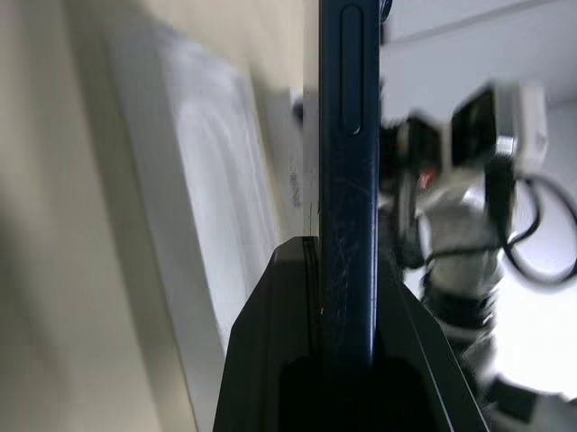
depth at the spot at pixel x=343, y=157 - 0.059 m
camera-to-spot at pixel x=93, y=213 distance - 0.128 m
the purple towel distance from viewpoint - not found
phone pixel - x=349, y=171
